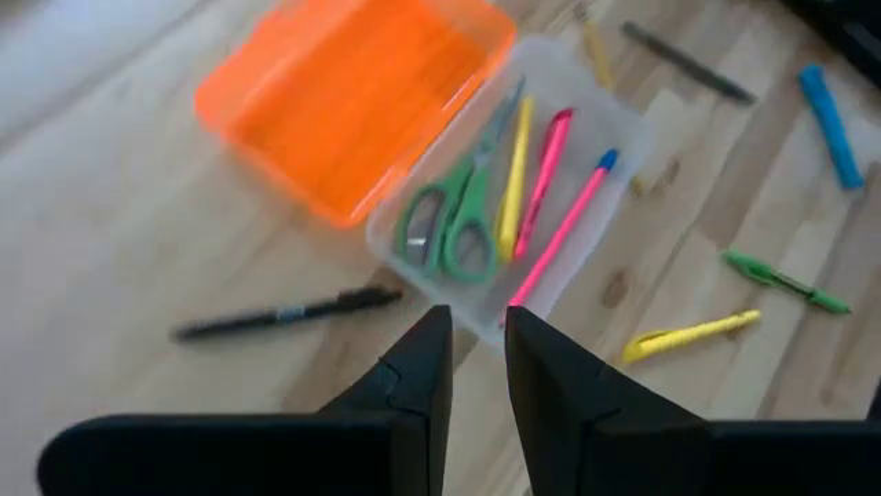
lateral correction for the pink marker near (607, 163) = Right
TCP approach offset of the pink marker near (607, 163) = 27 cm
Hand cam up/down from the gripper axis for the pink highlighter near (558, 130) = Up
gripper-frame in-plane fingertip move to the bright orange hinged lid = Left: 8 cm, up: 7 cm
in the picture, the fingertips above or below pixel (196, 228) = Below
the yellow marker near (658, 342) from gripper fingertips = 29 cm
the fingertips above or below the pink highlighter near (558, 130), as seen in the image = Below
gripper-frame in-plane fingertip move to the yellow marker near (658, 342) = Right: 16 cm, down: 13 cm
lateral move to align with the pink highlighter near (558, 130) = Right: 8 cm
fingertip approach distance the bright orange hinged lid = 27 cm
